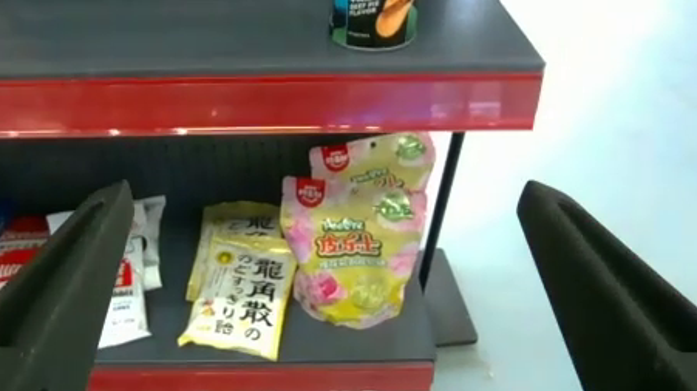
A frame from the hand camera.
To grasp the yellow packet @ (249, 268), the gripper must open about 11.9 cm.
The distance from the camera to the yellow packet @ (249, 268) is 74.1 cm.
